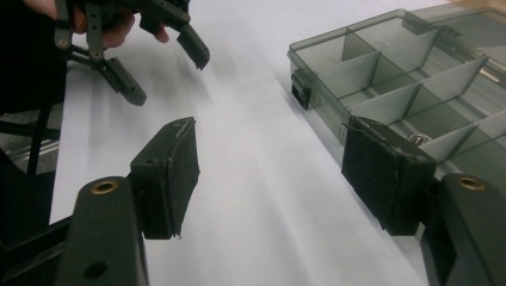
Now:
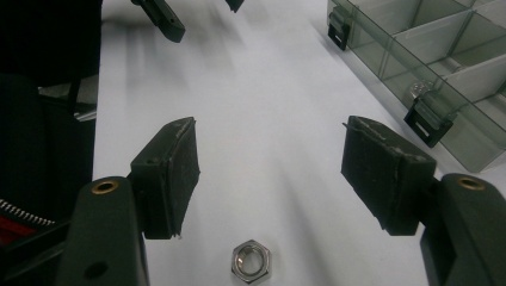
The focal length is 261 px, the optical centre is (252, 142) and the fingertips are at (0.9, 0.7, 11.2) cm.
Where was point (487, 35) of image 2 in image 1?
[433, 106]
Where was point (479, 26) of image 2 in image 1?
[425, 96]
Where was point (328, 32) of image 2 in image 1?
[292, 90]
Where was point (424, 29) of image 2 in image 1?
[379, 99]
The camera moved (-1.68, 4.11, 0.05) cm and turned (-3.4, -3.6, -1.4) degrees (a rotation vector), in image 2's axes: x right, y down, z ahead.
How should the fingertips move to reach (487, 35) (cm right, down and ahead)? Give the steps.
Match in image 1: (433, 106)
Lens distortion: small
Corrected for the turn = (433, 106) rotated by (3.4, 3.6, 1.4) degrees = (461, 93)
Parallax in y = 93 - 35 = 58 px
Pixels from centre = 93 - 142 = -49 px
Depth = (focal length * move down - pixels from centre * move ahead) / parallax = (261 * 4.11 - (-49) * 0.05) / 58 = (1072.71 - (-2.45)) / 58 = 1075.16 / 58 = 18.5 cm
Right of the camera ~ 16.8 cm
Down from the camera ~ -7.7 cm
Offset = (right, down, depth) - fingertips = (16.8, -7.7, 18.5) - (0.9, 0.7, 11.2) = (15.9, -8.4, 7.3) cm
Is that point where the fingertips would close? no
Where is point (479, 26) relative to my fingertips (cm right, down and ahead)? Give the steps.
Match in image 1: (425, 96)
Lens distortion: small
Corrected for the turn = (425, 96) rotated by (3.4, 3.6, 1.4) degrees = (453, 82)
Parallax in y = 82 - 26 = 56 px
Pixels from centre = 82 - 142 = -60 px
Depth = (focal length * move down - pixels from centre * move ahead) / parallax = (261 * 4.11 - (-60) * 0.05) / 56 = (1072.71 - (-3)) / 56 = 1075.71 / 56 = 19.2 cm
Right of the camera ~ 16.9 cm
Down from the camera ~ -8.6 cm
Offset = (right, down, depth) - fingertips = (16.9, -8.6, 19.2) - (0.9, 0.7, 11.2) = (16.0, -9.3, 8.0) cm
Is that point where the fingertips would close? no
